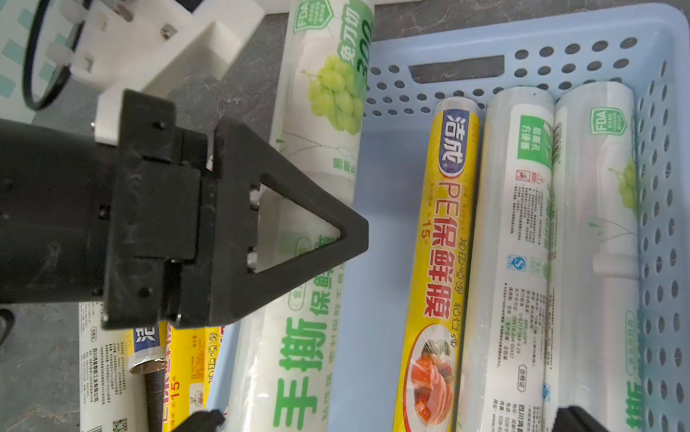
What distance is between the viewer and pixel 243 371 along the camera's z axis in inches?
5.99

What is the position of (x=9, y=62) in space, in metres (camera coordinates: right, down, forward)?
(-0.572, -0.241, 0.684)

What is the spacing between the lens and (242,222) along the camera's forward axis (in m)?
0.127

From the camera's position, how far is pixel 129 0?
15.7 cm

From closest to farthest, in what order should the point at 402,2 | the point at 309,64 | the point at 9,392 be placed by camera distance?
1. the point at 309,64
2. the point at 402,2
3. the point at 9,392

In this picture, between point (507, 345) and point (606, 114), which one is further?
point (606, 114)

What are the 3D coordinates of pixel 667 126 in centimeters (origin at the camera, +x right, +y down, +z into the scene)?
(17.5, -4.5, 17.1)

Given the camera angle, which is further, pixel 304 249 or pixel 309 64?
pixel 309 64

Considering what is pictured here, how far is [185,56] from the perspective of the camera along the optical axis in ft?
0.529

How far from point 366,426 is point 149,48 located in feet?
0.827

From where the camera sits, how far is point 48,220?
118 mm

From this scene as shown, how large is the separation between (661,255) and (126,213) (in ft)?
0.775

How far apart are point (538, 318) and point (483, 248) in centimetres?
5.2

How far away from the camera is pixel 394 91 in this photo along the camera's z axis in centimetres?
28.5

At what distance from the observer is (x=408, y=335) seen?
22.9cm

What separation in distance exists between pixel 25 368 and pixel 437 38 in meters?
0.563

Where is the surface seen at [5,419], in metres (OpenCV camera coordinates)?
(-0.386, 0.221, 0.426)

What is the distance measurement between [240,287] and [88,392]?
0.986ft

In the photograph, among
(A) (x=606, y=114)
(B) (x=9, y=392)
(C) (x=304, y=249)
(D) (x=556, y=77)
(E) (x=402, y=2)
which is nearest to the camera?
(C) (x=304, y=249)

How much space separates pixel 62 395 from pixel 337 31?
463 mm

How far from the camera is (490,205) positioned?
0.223 metres

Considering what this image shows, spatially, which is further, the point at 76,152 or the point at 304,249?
the point at 304,249

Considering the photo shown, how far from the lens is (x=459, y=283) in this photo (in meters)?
0.226
